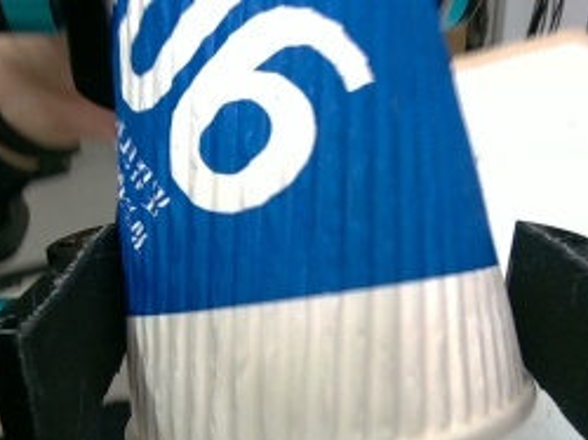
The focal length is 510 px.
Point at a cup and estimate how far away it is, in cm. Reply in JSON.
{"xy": [306, 236], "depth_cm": 7.4}
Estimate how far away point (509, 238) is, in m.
0.346
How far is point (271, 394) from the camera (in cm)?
7.3
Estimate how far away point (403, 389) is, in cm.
8.3
